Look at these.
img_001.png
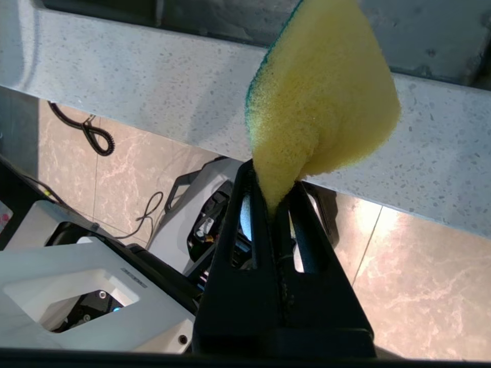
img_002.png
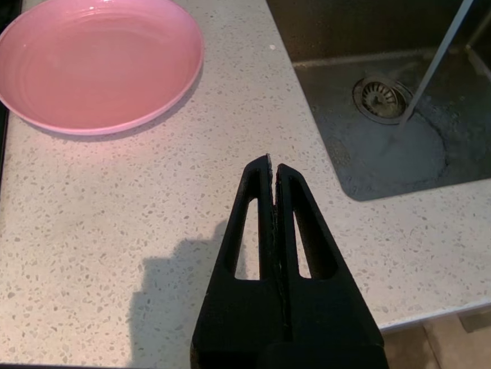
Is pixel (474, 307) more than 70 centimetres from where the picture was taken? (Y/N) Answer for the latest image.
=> N
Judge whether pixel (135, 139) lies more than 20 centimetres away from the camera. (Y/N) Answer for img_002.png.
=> Y
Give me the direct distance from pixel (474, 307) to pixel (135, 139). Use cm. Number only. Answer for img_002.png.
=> 31
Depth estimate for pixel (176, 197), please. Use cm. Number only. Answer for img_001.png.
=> 116
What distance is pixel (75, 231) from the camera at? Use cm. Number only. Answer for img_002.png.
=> 28
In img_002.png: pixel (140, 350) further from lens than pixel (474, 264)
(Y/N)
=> N
